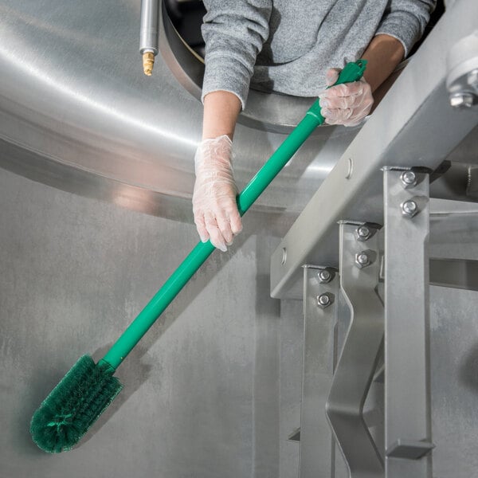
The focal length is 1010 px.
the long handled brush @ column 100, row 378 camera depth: 1.81 metres
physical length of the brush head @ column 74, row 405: 0.19 metres
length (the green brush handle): 0.71 metres
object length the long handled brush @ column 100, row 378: 0.89 metres
